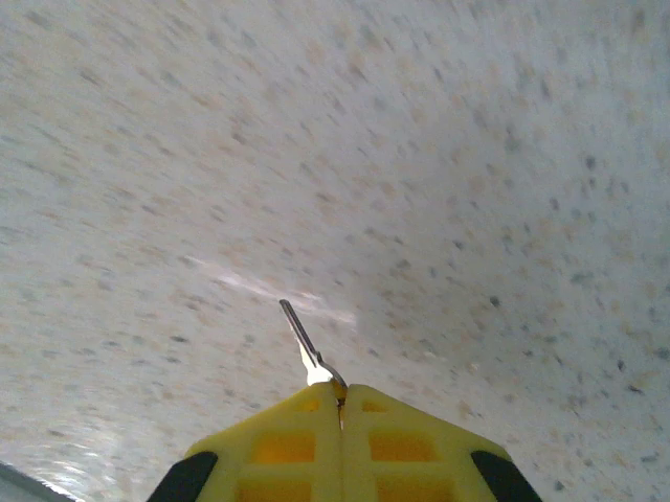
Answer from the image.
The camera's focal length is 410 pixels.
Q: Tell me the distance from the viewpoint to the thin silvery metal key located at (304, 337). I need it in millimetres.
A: Roughly 123 millimetres
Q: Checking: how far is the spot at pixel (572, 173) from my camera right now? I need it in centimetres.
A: Roughly 10 centimetres
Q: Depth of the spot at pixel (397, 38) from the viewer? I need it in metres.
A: Roughly 0.10 metres
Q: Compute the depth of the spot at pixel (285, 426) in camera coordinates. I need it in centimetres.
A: Roughly 7 centimetres
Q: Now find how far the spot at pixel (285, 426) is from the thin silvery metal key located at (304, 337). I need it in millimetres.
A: Roughly 51 millimetres
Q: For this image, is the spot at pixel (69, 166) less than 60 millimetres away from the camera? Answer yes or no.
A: No
